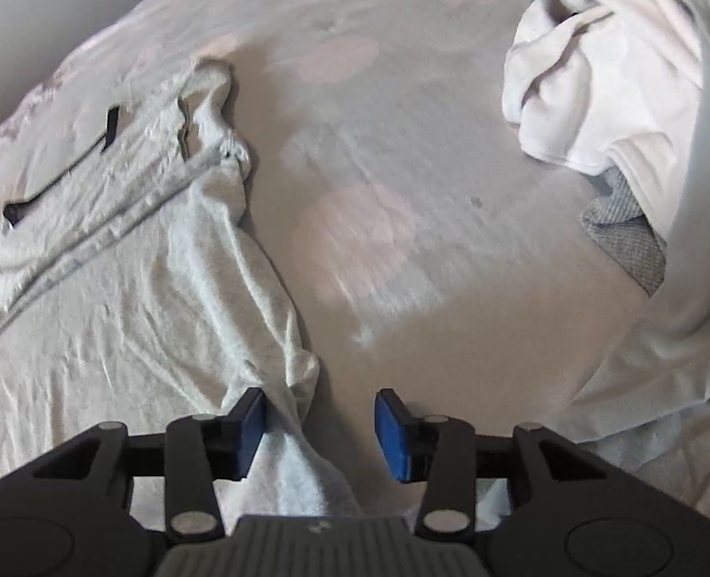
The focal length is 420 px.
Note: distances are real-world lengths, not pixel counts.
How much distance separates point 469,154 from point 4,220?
0.535 metres

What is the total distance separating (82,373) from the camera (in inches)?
10.05

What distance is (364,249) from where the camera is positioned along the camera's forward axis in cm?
22.6

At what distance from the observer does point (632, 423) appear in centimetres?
12.6

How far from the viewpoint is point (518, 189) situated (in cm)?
21.2

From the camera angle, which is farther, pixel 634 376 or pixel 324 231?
pixel 324 231

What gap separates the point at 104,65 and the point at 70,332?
0.581 meters

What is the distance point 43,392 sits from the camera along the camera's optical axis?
261 mm

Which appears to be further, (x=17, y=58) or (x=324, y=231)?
(x=17, y=58)

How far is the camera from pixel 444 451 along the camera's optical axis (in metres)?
0.082

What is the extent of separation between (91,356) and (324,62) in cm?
29.3

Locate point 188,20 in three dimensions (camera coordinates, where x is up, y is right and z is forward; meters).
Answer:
(0.406, -0.241, 0.519)

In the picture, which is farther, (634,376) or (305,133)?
(305,133)

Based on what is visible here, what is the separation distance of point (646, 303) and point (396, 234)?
0.428 feet

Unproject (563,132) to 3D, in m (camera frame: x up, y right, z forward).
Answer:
(0.083, 0.112, 0.199)

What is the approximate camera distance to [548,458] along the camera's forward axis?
0.081 metres

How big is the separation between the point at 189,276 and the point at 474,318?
173mm

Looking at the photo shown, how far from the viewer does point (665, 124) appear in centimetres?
13.9

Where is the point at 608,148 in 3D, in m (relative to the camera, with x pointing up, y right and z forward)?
(0.063, 0.115, 0.162)

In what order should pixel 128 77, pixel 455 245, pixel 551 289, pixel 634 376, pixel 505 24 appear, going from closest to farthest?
pixel 634 376 < pixel 551 289 < pixel 455 245 < pixel 505 24 < pixel 128 77

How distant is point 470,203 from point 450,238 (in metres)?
0.023

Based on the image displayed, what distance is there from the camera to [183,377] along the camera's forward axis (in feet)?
0.729

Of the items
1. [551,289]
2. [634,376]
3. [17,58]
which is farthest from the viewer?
[17,58]
